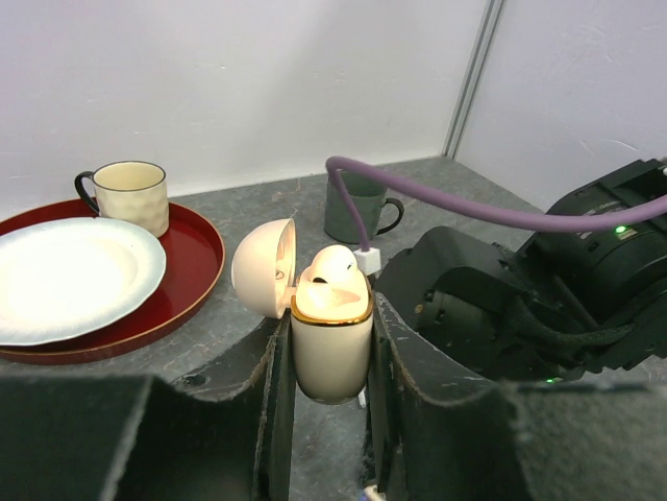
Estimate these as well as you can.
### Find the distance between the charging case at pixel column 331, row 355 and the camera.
Estimated at 10.4 cm.

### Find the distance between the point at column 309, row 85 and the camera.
Estimated at 74.3 cm.

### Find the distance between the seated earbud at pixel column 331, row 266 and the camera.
Estimated at 12.7 cm.

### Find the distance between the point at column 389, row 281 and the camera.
Estimated at 22.1 cm.

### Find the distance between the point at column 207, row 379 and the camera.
Estimated at 7.6 cm.

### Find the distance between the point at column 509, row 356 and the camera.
Estimated at 21.3 cm.

